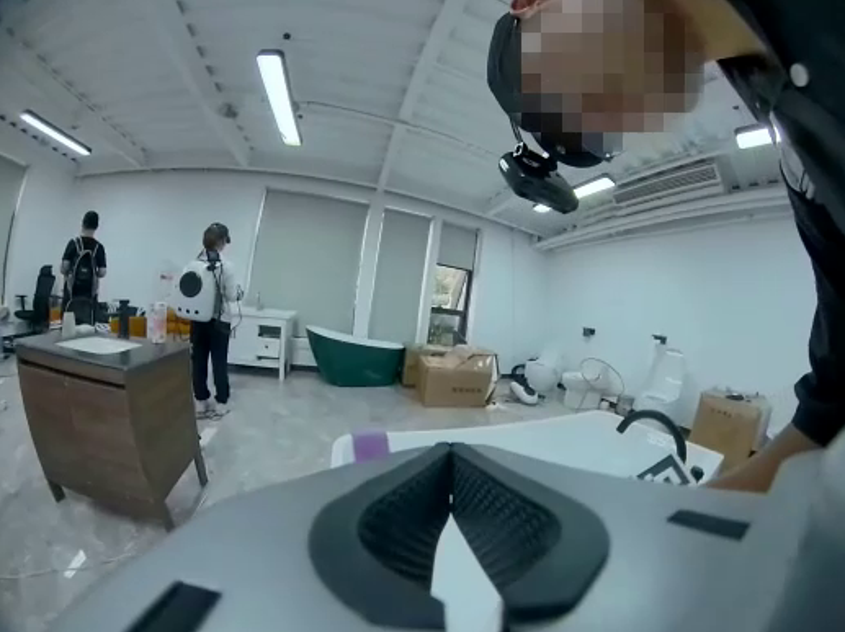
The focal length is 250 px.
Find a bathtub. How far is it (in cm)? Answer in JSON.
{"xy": [348, 361], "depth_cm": 277.7}
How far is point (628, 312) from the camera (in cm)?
304.5
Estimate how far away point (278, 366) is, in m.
2.616
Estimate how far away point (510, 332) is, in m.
4.365
